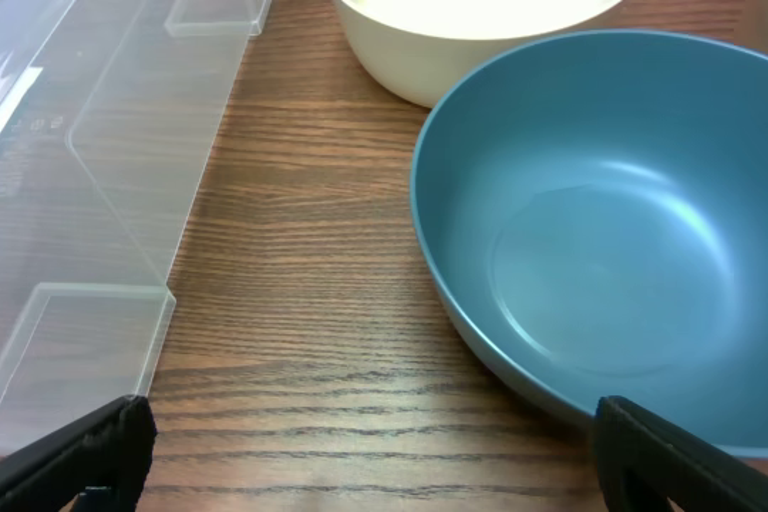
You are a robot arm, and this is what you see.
### How far from the camera would you say the blue bowl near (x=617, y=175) is?
22.7 cm

### Find the gripper-frame vertical offset from the pointing axis to the blue bowl.
up by 1.2 cm

### Which way is the blue bowl from the gripper, left or right?
right

